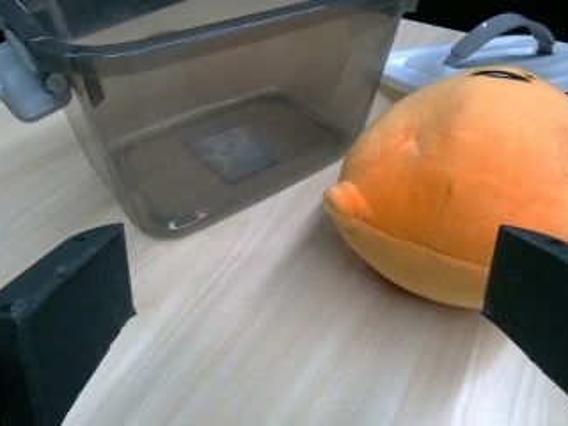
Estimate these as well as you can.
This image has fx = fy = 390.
Does the open smoky plastic box at x=208, y=116 lie beyond 27 centimetres of the camera?
Answer: no
Answer this for the image: the round orange plush toy at x=473, y=178 closer to the camera than the point at x=80, y=217?
Answer: yes
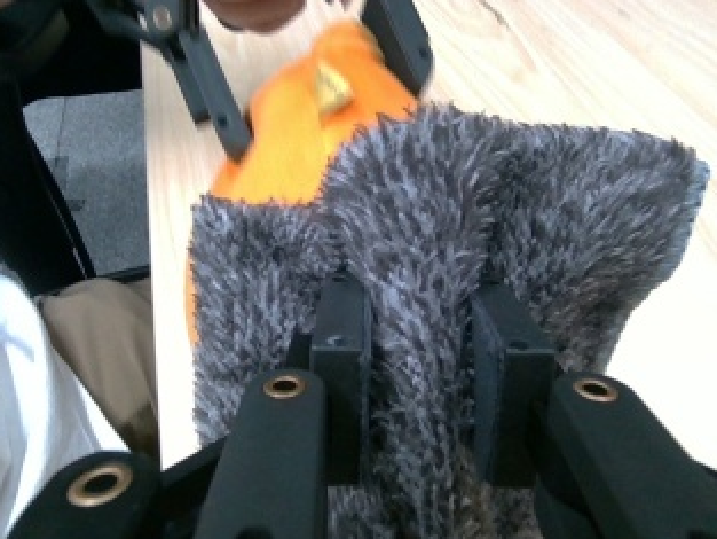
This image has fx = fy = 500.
Does the point at x=587, y=191 lie beyond 10 centimetres of the camera?
Answer: no
Answer this for the image: the point at x=161, y=512 closer to the camera than the point at x=324, y=209?
Answer: yes
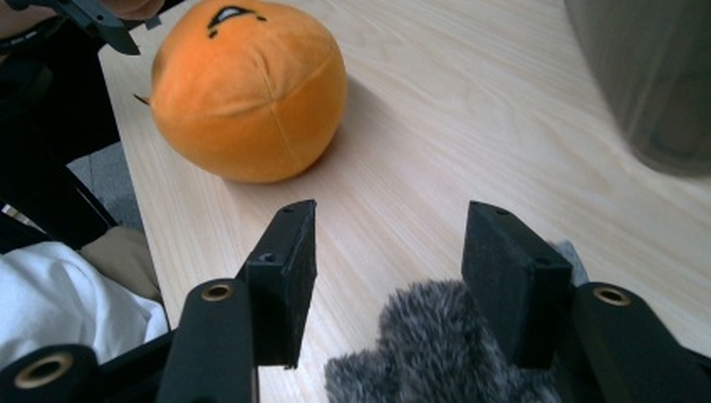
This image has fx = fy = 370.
Does the point at x=180, y=163 lie beyond 70 centimetres of the camera?
Answer: no
Answer this for the image: the point at x=319, y=52 closer to the camera than the cloth at x=436, y=353?
Answer: no
